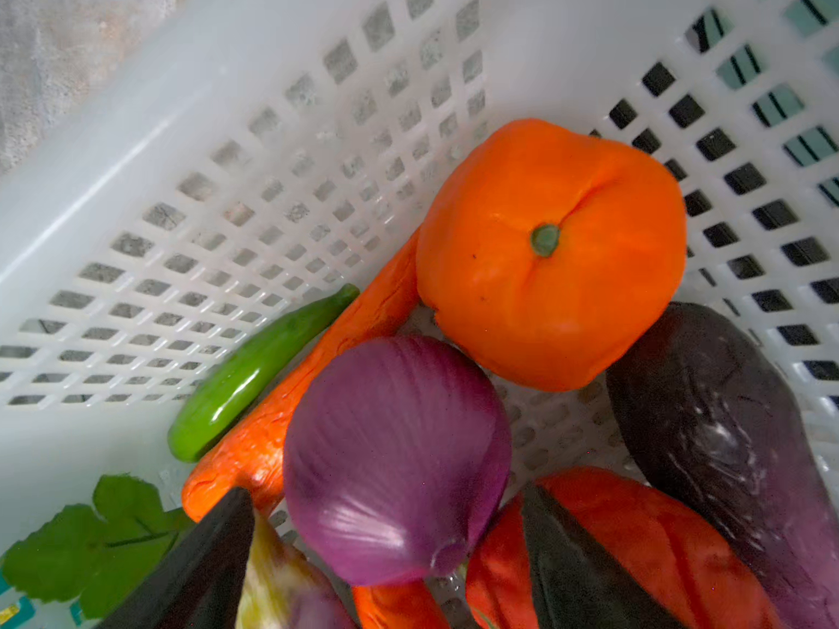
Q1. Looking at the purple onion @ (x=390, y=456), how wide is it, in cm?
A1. Close to 6.8 cm.

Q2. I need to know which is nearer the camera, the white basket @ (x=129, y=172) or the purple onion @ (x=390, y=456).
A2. The closer one is the white basket.

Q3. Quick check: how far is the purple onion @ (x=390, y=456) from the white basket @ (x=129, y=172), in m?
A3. The distance is about 0.084 m.

